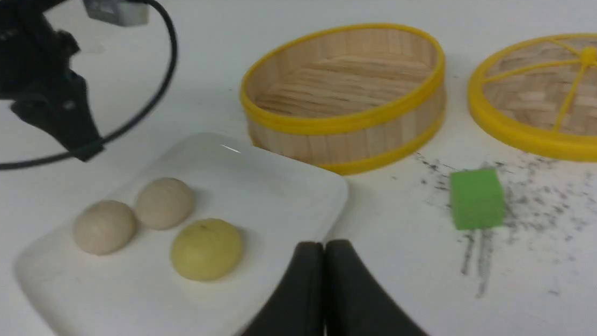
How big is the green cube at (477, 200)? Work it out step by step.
Real size: about 4.5 cm
Edge pixels: (474, 170), (480, 228)
Apparent size = sqrt((480 - 474)^2 + (228 - 170)^2) = 58 px
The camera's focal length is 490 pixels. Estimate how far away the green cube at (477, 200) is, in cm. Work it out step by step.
Distance = focal length * real size / apparent size = 490 * 4.5 / 58 = 38.0 cm
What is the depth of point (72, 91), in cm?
36.4
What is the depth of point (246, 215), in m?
0.445
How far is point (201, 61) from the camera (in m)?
0.789
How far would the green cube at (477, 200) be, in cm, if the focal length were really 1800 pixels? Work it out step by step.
Distance = focal length * real size / apparent size = 1800 * 4.5 / 58 = 139.7 cm
